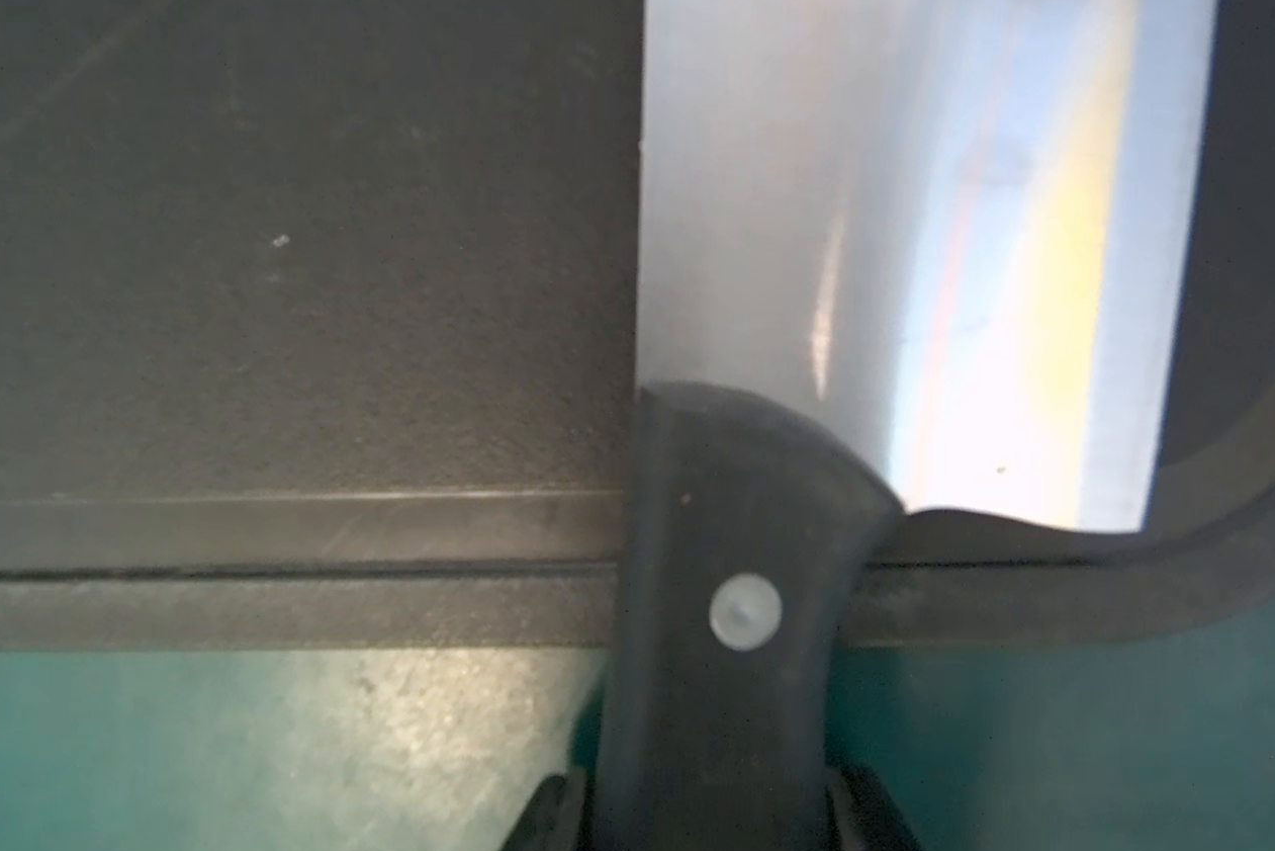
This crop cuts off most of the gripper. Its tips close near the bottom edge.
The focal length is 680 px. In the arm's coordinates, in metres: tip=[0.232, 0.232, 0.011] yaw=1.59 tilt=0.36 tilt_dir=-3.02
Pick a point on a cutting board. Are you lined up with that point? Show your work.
Cutting board: pixel (134, 177)
Going straight down, the gripper lands at: (714, 849)
Offset right in the picture: about -0.075 m
Offset up in the picture: about 0.084 m
Picture right, in the arm's axes = (cos(yaw), sin(yaw)) = (cos(1.59), sin(1.59)) = (-0.019, 1.000)
Picture up, in the arm's axes = (-sin(yaw), cos(yaw)) = (-1.000, -0.019)
Move = offset right * picture right + offset up * picture up = -0.075 * (-0.019, 1.000) + 0.084 * (-1.000, -0.019) = (-0.083, -0.077) m
Goal = tip + move = (0.232, 0.232) + (-0.083, -0.077) = (0.149, 0.155) m
Length of the move = sqrt((-0.083)^2 + (-0.077)^2) = 0.113 m
Lined up (within 0.02 m)? 0.113 >= 0.02, so no
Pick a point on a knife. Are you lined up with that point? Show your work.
Knife: pixel (923, 177)
Going straight down, the gripper lands at: (714, 849)
Offset right in the picture: about 0.024 m
Offset up in the picture: about 0.083 m
Picture right, in the arm's axes = (cos(yaw), sin(yaw)) = (cos(1.59), sin(1.59)) = (-0.019, 1.000)
Picture up, in the arm's axes = (-sin(yaw), cos(yaw)) = (-1.000, -0.019)
Move = offset right * picture right + offset up * picture up = 0.024 * (-0.019, 1.000) + 0.083 * (-1.000, -0.019) = (-0.083, 0.022) m
Goal = tip + move = (0.232, 0.232) + (-0.083, 0.022) = (0.149, 0.254) m
Length of the move = sqrt((-0.083)^2 + 0.022^2) = 0.086 m
Lined up (within 0.02 m)? 0.086 >= 0.02, so no
